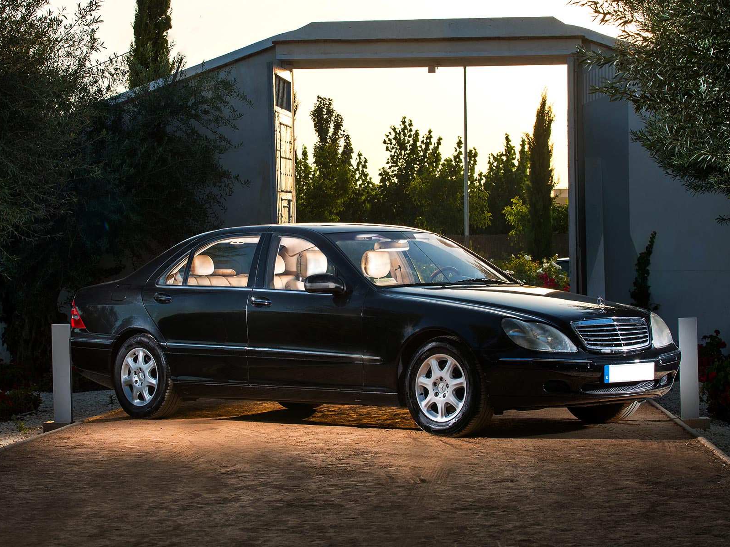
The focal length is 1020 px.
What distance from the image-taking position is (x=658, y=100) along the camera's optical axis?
8.51 m

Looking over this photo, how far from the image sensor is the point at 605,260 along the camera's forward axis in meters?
15.1

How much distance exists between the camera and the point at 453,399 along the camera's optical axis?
7142 millimetres

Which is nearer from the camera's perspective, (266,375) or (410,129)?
(266,375)

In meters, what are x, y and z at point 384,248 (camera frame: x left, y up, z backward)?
(-0.16, 0.20, -8.21)

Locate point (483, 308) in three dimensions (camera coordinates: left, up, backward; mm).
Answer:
(-826, -244, -7138)

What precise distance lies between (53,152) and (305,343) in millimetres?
3720

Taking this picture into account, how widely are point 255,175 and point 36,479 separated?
1022 cm

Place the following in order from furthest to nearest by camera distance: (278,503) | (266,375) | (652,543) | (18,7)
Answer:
(18,7) → (266,375) → (278,503) → (652,543)

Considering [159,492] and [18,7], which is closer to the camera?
[159,492]

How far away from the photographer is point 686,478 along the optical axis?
5.86 meters

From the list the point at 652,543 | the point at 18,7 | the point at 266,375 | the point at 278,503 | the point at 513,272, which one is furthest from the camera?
the point at 513,272

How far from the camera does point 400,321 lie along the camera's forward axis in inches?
291

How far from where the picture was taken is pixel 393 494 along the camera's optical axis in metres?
5.53

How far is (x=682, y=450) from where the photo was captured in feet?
22.1

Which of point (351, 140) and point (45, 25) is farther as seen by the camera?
point (351, 140)

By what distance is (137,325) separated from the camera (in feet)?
28.7

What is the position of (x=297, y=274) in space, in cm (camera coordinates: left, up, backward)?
(54, -1, -823)

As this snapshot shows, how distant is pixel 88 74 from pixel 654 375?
6931 mm

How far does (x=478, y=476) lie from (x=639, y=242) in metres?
9.51

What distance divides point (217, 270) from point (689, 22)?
14.0 feet

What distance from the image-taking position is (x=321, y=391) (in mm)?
7740

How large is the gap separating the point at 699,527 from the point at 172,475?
3.06 m
